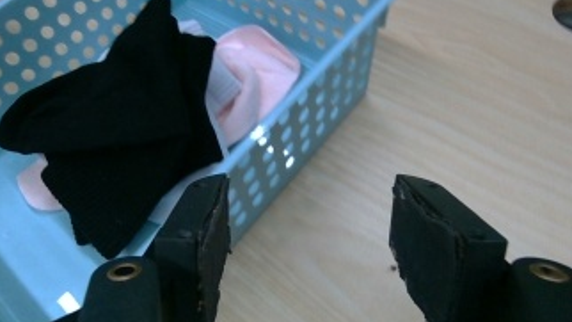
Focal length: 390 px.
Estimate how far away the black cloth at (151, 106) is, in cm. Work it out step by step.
True span: about 12.7 cm
Edge pixels: (51, 189), (210, 59)
Span in pixels = sqrt((210 - 51)^2 + (189 - 59)^2) = 205 px
Depth = focal length * true span / span in pixels = 390 * 12.7 / 205 = 24.2 cm
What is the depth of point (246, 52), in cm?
28.8
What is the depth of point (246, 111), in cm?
26.1
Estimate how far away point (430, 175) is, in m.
0.242
